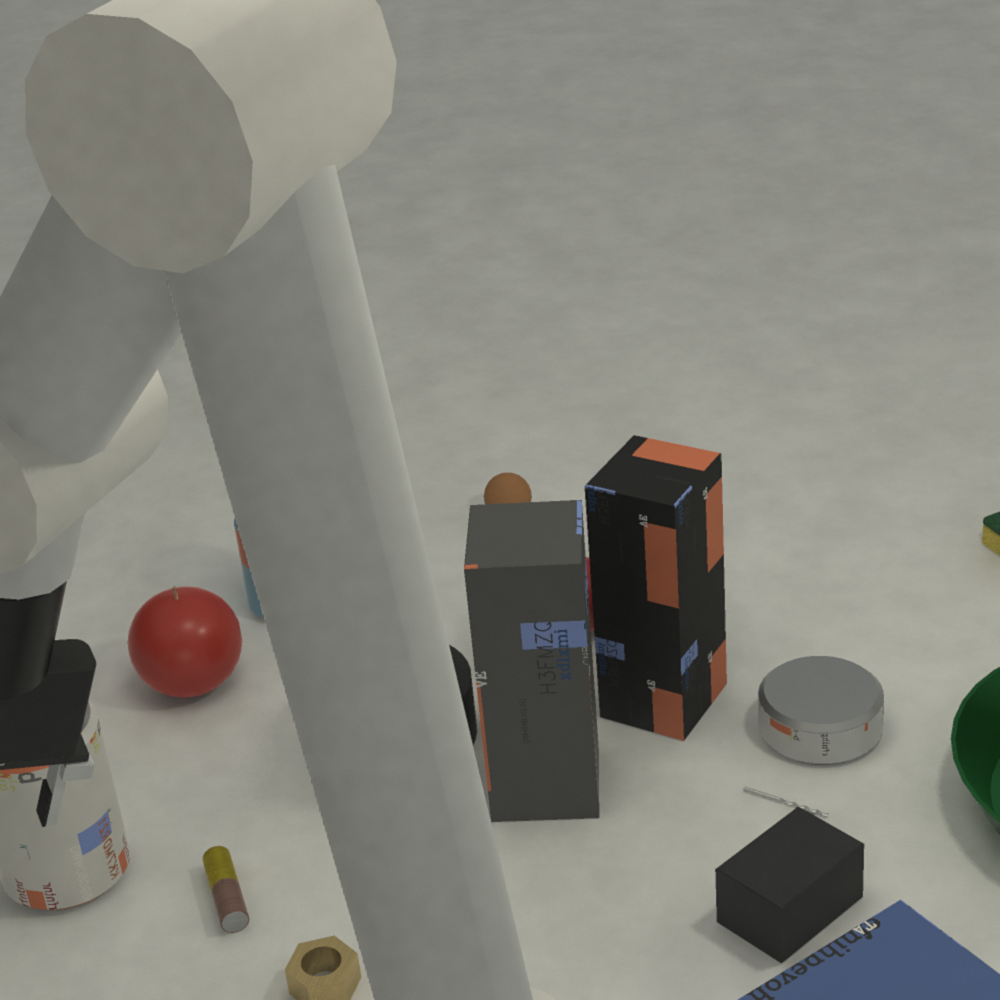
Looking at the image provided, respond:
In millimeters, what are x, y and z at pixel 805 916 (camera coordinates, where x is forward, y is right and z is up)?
(1148, 182, -248)

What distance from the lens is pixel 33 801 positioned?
118.6cm

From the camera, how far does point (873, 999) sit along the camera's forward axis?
101.8cm

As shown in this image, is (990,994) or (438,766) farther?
(990,994)

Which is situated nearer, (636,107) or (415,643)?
(415,643)

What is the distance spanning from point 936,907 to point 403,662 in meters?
0.54

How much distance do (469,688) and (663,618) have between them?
0.480ft

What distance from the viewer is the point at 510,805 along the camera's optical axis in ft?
4.17

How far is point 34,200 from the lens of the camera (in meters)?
2.30

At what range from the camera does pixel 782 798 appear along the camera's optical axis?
1271 mm

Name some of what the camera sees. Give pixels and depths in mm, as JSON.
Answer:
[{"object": "can", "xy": [821, 710], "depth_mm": 1296}, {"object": "battery", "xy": [225, 889], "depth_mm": 1217}]

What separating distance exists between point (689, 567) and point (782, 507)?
326mm

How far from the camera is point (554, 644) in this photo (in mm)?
1200

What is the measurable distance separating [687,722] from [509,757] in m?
0.15

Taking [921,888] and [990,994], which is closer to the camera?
[990,994]

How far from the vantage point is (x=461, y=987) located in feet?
2.81

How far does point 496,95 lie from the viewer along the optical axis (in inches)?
97.80

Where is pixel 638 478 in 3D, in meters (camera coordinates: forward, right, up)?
(1.265, 0.091, 0.014)
